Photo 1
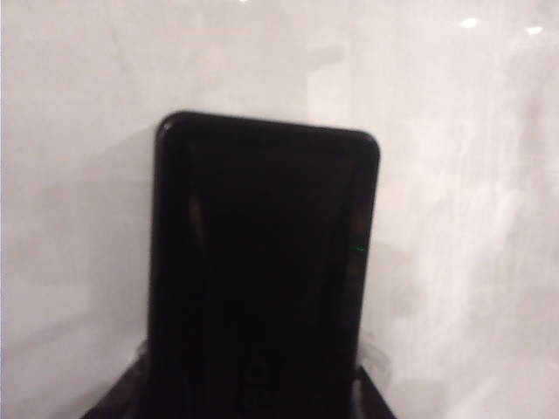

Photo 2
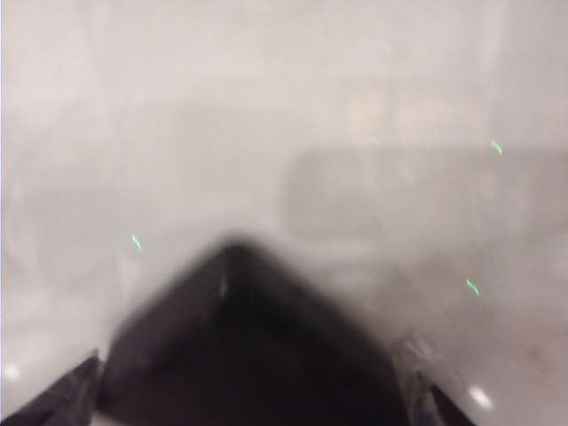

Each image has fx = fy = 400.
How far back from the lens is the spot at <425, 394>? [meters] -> approx. 0.085m
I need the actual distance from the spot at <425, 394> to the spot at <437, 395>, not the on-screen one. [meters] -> approx. 0.003m
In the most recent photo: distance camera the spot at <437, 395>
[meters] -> approx. 0.086m
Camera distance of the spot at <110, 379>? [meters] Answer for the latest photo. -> approx. 0.092m
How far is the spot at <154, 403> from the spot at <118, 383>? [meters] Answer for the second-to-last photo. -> approx. 0.009m
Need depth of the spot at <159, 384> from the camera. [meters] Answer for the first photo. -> approx. 0.087m
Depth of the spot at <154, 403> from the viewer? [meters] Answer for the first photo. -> approx. 0.086m
